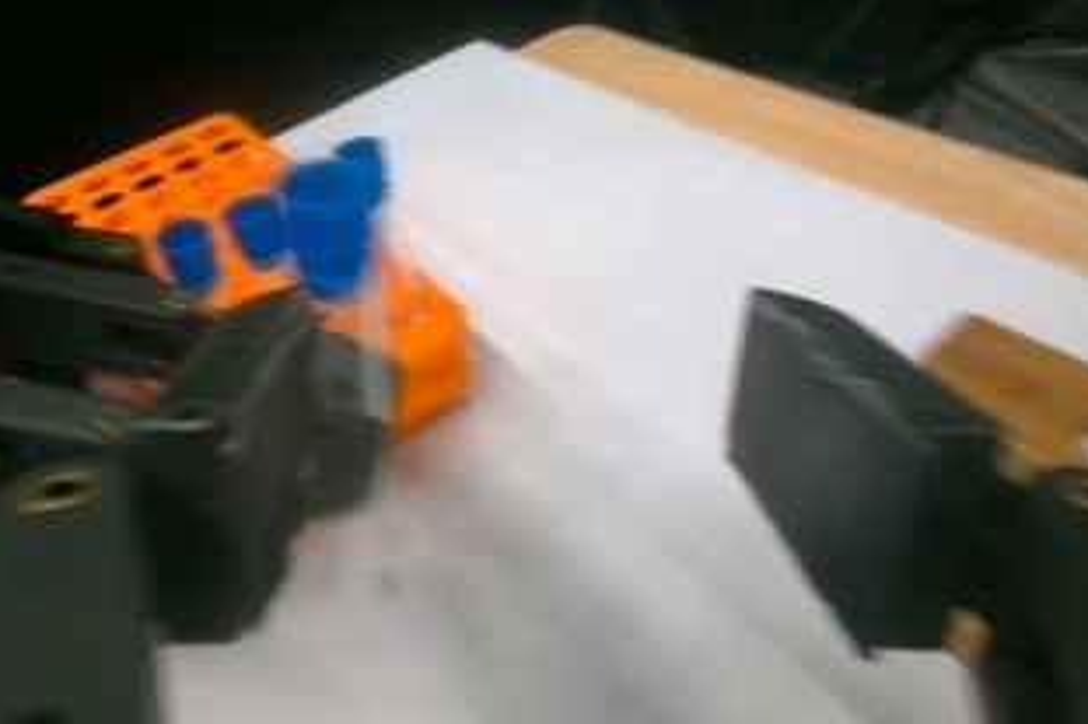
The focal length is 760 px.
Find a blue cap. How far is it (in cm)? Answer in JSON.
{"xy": [253, 215], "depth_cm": 21.9}
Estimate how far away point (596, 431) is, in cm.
28.6
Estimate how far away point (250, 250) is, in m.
0.223
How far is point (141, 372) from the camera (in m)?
0.160
